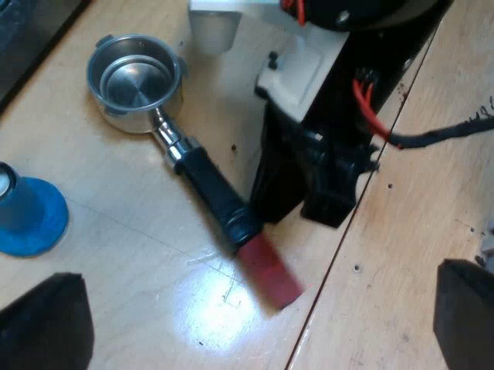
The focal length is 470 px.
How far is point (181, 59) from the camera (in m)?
0.351
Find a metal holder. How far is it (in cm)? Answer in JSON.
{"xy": [135, 77], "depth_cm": 32.5}
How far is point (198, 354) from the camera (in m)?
0.293
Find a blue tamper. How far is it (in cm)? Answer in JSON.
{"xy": [27, 216], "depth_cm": 26.7}
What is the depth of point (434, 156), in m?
0.369
